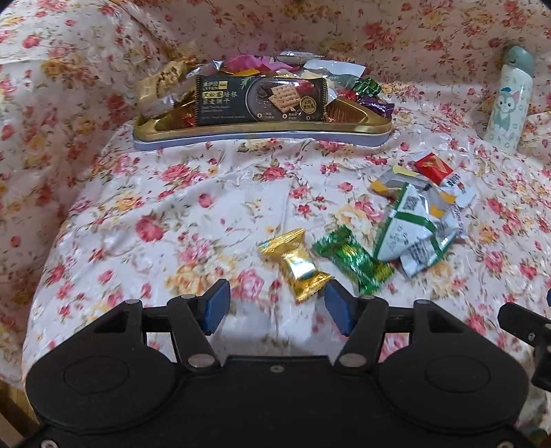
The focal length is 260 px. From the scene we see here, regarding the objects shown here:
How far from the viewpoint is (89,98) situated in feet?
0.732

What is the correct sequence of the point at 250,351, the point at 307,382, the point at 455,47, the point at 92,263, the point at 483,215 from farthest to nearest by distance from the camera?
the point at 455,47 → the point at 483,215 → the point at 92,263 → the point at 250,351 → the point at 307,382

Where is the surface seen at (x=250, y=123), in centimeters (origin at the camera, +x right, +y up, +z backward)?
(-2.7, 10.0, -24.0)

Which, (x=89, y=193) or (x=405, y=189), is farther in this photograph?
(x=89, y=193)

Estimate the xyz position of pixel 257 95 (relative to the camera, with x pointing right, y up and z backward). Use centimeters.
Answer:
(-2.1, 13.0, -23.6)

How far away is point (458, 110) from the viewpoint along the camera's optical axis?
0.350 m

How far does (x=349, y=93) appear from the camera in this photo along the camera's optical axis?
268mm

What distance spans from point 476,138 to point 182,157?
39.8 centimetres

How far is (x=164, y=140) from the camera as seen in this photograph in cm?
24.6

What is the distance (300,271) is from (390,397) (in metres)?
0.125

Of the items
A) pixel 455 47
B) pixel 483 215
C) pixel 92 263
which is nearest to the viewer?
pixel 92 263

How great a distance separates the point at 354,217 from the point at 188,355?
0.181 metres

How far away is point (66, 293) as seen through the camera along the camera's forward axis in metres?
0.161

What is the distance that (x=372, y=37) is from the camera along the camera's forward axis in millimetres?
290

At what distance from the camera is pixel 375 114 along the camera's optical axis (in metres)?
0.247

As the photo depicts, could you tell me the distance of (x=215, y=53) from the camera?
34.2 centimetres

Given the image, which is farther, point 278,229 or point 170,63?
point 170,63

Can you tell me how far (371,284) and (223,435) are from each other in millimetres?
152

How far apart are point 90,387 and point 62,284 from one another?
19.5 centimetres

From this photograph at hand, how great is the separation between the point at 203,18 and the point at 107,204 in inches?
12.17

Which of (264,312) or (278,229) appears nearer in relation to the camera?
(264,312)

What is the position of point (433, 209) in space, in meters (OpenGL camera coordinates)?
(0.130, 0.013, -0.188)

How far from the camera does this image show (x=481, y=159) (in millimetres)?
263
